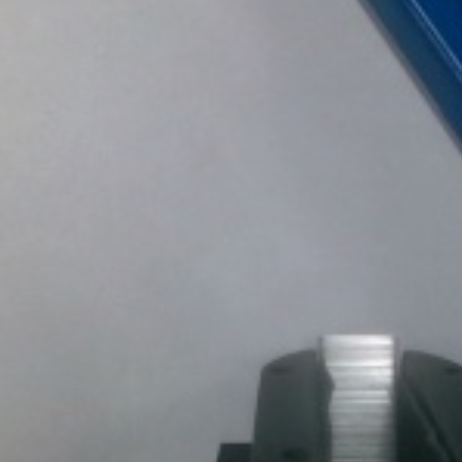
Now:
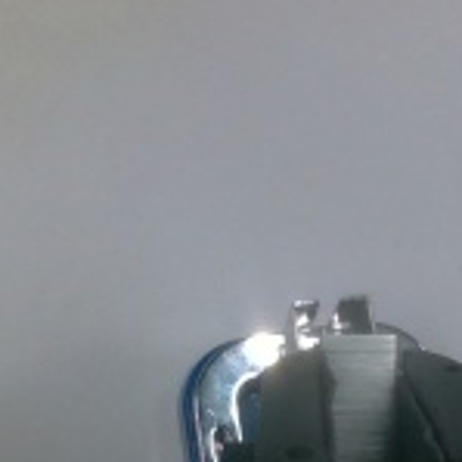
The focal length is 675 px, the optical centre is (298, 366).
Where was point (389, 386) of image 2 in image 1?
moved
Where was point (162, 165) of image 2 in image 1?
out of view
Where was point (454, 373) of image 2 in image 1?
on the gripper
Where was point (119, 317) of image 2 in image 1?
out of view
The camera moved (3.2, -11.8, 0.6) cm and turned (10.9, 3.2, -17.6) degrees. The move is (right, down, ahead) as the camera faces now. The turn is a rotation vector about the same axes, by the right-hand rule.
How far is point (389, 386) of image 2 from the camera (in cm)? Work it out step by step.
In image 1: it moved, so can't triangulate
Depth by eye ≈ 9.7 cm
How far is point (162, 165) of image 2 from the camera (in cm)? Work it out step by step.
In image 1: out of view, so can't triangulate
Depth by eye ≈ 17.3 cm
